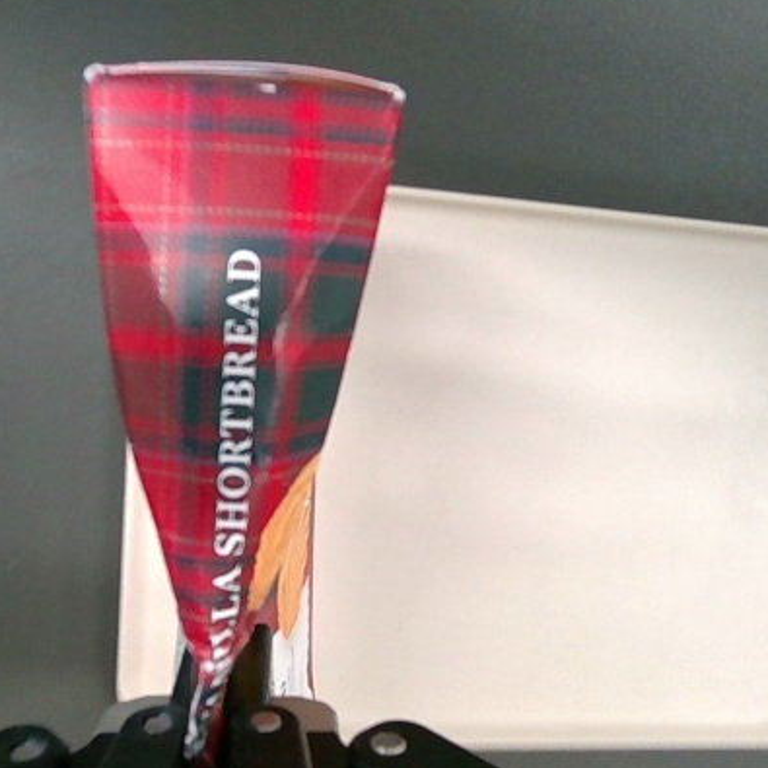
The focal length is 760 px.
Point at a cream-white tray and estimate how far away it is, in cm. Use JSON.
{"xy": [609, 485], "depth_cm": 36.2}
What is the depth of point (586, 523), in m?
0.366
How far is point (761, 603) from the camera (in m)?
0.390
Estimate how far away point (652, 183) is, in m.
0.331
